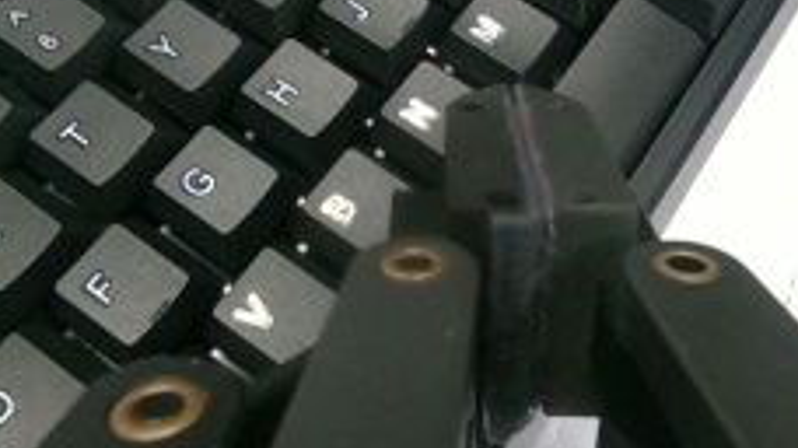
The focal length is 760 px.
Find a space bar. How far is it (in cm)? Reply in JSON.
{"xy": [635, 50], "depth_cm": 12.3}
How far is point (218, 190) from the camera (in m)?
0.107
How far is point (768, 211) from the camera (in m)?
0.134
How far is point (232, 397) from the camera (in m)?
0.065
